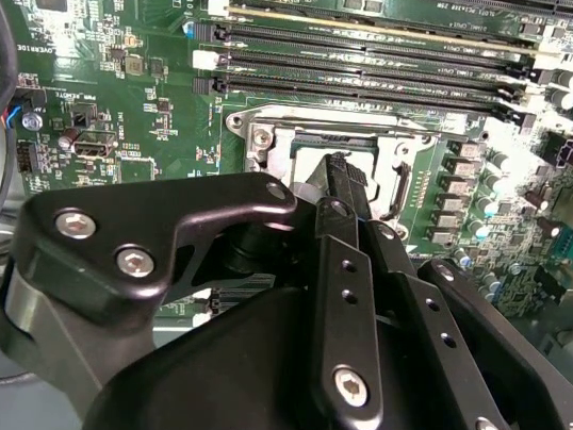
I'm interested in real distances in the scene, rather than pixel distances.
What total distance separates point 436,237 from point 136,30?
0.179 m

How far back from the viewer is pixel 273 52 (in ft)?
0.582

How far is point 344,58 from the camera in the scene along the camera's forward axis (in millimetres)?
182

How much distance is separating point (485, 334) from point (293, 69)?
13.1 centimetres

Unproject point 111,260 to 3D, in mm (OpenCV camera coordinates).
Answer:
(-30, 8, 73)

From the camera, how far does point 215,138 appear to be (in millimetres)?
197

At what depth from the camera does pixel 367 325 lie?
0.081 meters

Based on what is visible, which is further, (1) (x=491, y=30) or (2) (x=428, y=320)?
(1) (x=491, y=30)

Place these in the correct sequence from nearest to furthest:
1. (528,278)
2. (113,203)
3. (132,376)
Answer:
(132,376) < (113,203) < (528,278)

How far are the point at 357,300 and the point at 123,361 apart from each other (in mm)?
45

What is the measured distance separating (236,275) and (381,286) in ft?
0.126

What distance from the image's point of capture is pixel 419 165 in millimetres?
214

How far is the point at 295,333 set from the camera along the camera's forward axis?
0.083m

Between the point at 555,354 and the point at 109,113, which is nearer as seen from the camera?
the point at 109,113

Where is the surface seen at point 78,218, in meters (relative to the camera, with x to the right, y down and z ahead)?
(-0.037, 0.001, 0.077)

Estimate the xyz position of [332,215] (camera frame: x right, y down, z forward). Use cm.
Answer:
(1.4, 0.0, 12.3)

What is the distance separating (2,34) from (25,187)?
0.070 m

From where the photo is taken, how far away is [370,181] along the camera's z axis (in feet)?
0.681

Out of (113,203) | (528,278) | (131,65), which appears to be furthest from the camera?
(528,278)

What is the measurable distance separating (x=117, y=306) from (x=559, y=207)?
0.246 meters

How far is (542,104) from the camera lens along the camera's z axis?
20.5 cm

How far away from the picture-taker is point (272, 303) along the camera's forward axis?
0.088 meters

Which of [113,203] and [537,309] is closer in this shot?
[113,203]
